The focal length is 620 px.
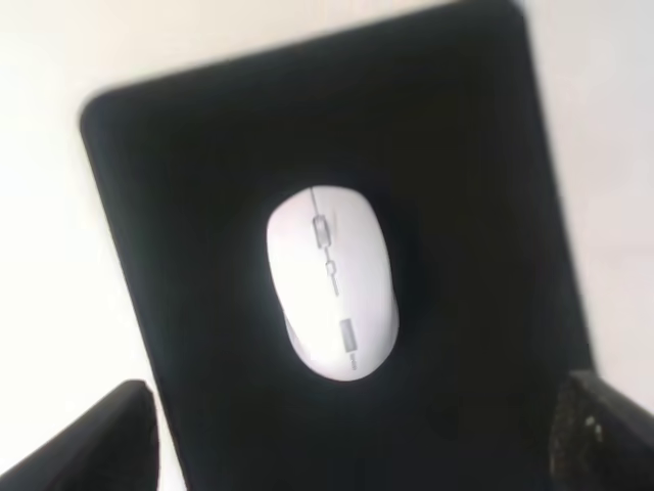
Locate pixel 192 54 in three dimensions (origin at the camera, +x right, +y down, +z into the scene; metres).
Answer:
(-0.067, -0.094, 0.314)

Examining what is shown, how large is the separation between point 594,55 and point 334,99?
13.8cm

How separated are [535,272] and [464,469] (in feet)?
0.373

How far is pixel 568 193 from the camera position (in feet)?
1.094

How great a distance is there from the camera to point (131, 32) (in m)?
0.315

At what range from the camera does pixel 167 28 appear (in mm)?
314

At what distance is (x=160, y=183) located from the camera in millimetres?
317

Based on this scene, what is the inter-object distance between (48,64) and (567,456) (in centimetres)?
30.5

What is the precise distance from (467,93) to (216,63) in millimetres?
129

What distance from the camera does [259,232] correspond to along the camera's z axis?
1.055 ft

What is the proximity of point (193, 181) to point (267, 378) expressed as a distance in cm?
11.0

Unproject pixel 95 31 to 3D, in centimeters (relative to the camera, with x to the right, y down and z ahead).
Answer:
(-11.5, -10.6, 31.5)

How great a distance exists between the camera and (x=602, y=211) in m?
0.336

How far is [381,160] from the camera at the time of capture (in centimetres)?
32.3

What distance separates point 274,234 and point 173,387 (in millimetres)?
99

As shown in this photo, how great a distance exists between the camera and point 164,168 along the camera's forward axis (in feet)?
1.039

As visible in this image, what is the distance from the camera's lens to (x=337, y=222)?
0.304 meters

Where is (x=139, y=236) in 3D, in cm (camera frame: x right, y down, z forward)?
(-9.5, -0.3, 32.0)
